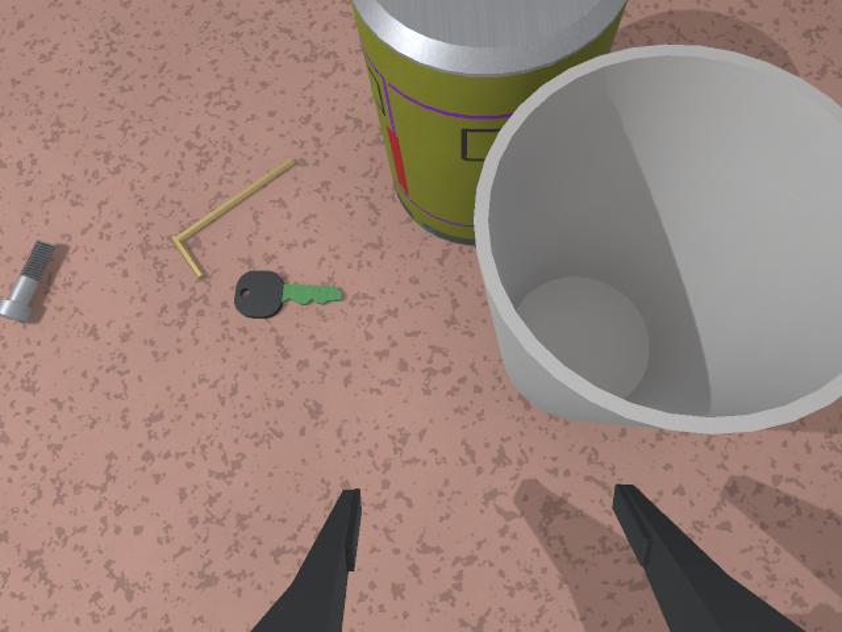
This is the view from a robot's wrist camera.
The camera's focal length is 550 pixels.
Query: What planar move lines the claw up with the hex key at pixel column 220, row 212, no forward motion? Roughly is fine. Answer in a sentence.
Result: The planar move that aligns the end effector with the hex key at pixel column 220, row 212 is 0.10 m left and 0.05 m up.
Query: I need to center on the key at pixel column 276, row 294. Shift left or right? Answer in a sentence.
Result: To line up with the key at pixel column 276, row 294, the gripper must shift left.
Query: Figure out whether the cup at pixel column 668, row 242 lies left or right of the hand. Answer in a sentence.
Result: The cup at pixel column 668, row 242 lies to the gripper's right.
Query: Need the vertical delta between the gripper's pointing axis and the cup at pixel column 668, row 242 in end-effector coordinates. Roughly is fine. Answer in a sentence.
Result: The TCP, moving up or down in the tool frame to center on the cup at pixel column 668, row 242, needs to go 0.05 m up.
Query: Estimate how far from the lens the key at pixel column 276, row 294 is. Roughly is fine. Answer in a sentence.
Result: Along the camera's viewing axis, the key at pixel column 276, row 294 is 0.23 m out.
